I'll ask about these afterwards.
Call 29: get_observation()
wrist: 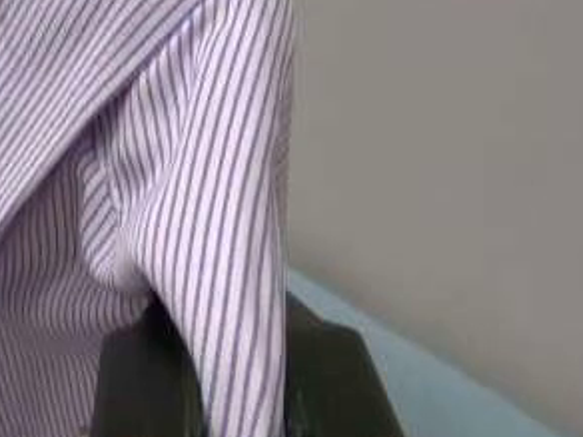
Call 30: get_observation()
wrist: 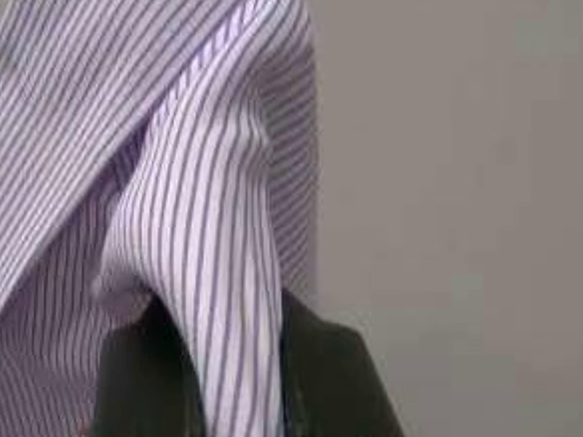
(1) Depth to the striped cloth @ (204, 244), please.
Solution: Close to 118 millimetres.
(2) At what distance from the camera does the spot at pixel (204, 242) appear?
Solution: The camera is 118 millimetres from the spot at pixel (204, 242).
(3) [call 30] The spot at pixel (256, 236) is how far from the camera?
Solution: Looks like 123 millimetres.
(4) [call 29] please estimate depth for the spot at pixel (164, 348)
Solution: 116 millimetres, roughly.
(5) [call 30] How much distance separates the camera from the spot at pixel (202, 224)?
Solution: Approximately 119 millimetres.
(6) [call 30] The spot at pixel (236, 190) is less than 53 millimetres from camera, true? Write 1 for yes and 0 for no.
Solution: 0
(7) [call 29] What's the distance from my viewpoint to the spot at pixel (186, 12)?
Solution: Maybe 127 millimetres.
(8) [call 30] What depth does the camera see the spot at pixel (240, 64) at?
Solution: About 129 millimetres from the camera.
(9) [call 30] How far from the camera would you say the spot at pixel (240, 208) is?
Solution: Its depth is about 123 millimetres.
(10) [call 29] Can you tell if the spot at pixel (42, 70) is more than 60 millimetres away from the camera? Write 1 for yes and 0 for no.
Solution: 1
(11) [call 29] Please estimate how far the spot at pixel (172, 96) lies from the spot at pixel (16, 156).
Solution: It's about 35 millimetres.
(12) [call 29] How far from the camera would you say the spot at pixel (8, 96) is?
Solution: The camera is 132 millimetres from the spot at pixel (8, 96).
